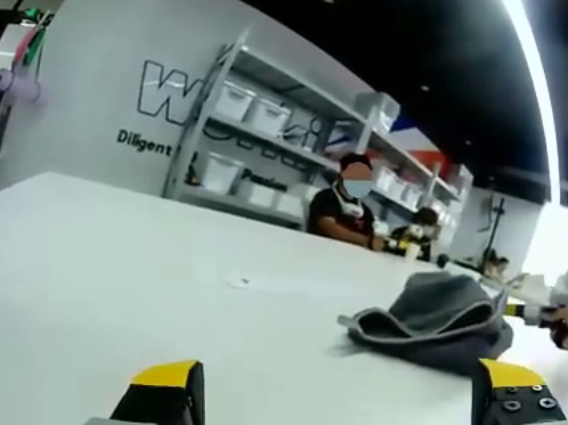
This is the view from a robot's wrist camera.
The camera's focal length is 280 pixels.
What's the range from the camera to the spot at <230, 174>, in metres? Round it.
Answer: 2.25
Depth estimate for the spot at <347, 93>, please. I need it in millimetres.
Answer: 3230
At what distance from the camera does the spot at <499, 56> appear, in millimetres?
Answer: 1816
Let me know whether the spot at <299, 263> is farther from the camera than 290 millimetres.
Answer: Yes
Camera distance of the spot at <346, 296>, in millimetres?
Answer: 482
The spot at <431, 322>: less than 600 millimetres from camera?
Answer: Yes
